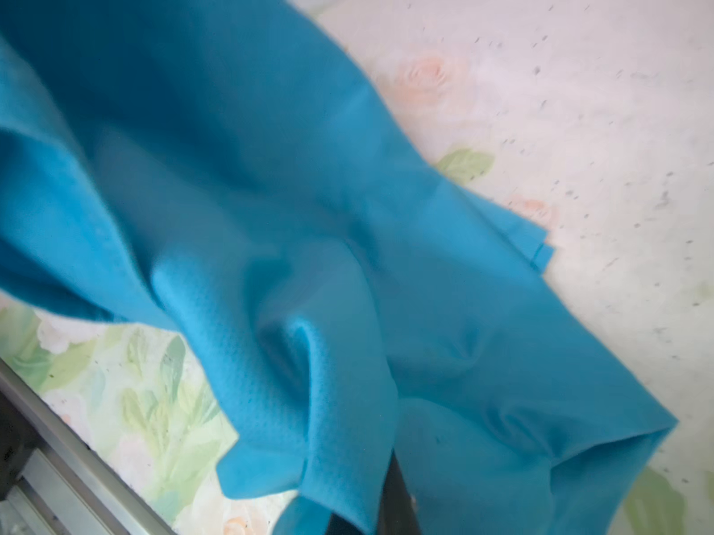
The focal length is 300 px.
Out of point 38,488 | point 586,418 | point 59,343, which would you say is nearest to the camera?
point 586,418

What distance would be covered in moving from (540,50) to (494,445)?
0.279 metres

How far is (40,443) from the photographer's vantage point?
26.4 cm

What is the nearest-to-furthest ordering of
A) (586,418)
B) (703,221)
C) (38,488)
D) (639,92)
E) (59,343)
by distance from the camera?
(586,418) → (703,221) → (639,92) → (38,488) → (59,343)

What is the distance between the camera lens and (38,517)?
243mm

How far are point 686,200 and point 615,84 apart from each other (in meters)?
0.095

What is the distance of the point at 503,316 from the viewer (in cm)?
18.1

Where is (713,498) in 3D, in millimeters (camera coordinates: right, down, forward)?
(181, 109, 137)

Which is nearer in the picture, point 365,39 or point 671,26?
point 671,26

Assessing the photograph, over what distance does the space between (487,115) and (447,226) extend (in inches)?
4.00

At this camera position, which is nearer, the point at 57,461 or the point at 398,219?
the point at 398,219

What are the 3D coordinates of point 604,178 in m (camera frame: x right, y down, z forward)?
(0.170, -0.057, 0.199)

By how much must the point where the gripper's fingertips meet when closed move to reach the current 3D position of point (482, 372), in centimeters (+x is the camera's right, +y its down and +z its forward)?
(7.1, 0.4, 7.9)

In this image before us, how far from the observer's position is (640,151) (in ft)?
0.650

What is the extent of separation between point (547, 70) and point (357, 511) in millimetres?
301

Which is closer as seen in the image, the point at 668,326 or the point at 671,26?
the point at 668,326

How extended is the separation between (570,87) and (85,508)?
480 mm

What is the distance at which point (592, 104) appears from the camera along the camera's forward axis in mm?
218

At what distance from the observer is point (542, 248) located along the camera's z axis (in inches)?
7.60

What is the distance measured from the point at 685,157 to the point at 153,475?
42.7cm

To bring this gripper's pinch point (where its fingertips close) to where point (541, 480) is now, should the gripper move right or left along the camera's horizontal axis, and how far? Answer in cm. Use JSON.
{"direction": "right", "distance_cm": 9.2}

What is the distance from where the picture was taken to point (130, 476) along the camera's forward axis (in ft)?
0.754

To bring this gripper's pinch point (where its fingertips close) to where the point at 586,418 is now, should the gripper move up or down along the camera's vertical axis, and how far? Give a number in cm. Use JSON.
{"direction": "down", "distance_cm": 2.1}

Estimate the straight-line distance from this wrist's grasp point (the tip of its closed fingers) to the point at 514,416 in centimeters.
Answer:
11.0

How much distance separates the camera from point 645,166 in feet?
0.638

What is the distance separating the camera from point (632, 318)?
170 mm

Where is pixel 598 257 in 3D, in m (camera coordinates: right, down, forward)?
(0.155, -0.005, 0.185)
